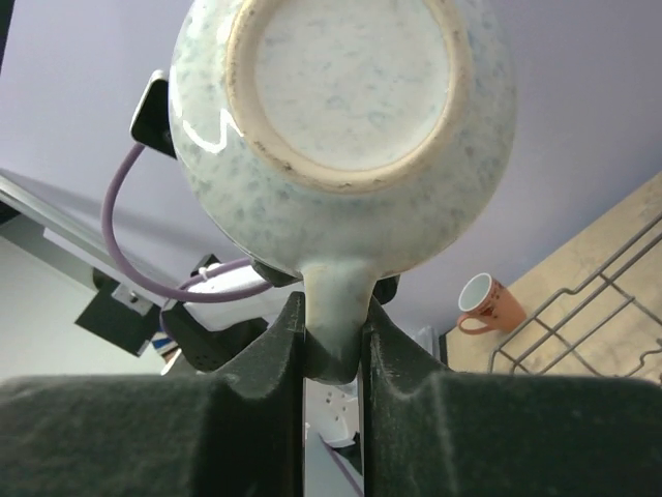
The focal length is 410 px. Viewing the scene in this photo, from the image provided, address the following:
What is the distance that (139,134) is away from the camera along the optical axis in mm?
239

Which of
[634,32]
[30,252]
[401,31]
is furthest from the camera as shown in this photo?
[30,252]

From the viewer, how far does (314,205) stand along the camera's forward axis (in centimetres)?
10.6

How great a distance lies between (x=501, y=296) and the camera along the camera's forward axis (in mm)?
607

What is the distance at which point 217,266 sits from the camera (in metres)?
0.436

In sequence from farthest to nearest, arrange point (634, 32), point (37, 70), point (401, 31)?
point (37, 70) > point (634, 32) > point (401, 31)

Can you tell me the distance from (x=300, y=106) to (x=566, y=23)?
592mm

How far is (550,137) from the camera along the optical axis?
0.607 meters

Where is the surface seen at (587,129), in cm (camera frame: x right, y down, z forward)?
(36.8, -18.3, 59.3)

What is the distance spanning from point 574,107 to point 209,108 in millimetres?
629

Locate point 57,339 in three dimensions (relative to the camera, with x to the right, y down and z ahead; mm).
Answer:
(-1759, 533, 2516)

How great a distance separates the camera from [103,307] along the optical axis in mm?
1251

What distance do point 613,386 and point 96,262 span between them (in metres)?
0.975

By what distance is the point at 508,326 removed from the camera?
2.060 ft

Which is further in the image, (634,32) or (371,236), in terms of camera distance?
(634,32)

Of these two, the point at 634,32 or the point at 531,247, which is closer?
the point at 634,32

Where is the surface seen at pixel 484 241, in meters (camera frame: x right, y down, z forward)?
(0.260, -0.022, 0.718)

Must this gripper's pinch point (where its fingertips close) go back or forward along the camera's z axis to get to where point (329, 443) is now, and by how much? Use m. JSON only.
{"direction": "forward", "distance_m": 0.428}

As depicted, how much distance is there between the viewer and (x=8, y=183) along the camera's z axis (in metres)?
0.800

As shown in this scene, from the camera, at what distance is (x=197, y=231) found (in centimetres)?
78.8

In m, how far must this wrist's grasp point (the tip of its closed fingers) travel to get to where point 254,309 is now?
0.279

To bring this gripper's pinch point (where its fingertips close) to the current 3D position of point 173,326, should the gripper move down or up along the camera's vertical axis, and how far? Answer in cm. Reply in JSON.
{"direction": "down", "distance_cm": 6.3}

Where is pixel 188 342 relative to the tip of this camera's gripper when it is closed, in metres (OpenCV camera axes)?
(-0.166, 0.083, 0.305)

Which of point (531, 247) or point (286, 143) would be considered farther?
point (531, 247)

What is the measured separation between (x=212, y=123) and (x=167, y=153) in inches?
6.33

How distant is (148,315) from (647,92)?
135.6cm

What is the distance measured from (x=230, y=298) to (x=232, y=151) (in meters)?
0.308
